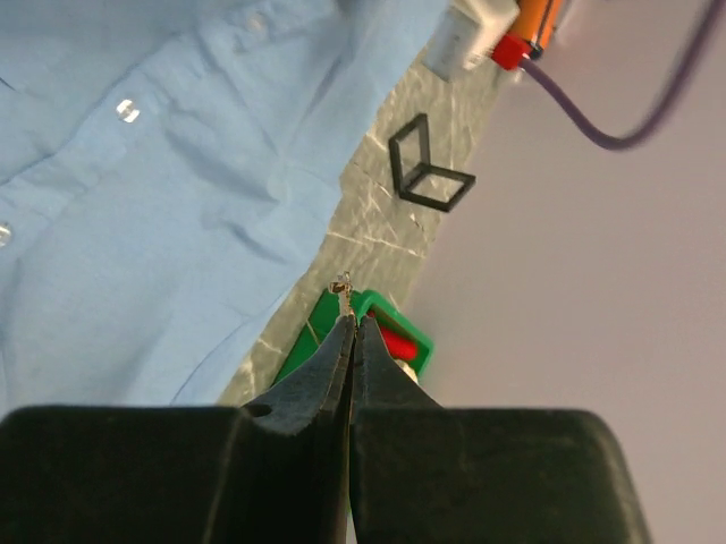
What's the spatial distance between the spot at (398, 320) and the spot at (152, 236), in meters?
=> 0.303 m
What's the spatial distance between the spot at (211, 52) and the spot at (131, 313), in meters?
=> 0.175 m
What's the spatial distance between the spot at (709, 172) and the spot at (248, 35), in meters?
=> 0.554 m
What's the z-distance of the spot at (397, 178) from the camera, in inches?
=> 20.7 in
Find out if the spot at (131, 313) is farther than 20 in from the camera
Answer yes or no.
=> No
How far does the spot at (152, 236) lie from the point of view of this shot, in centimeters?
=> 29.0 cm
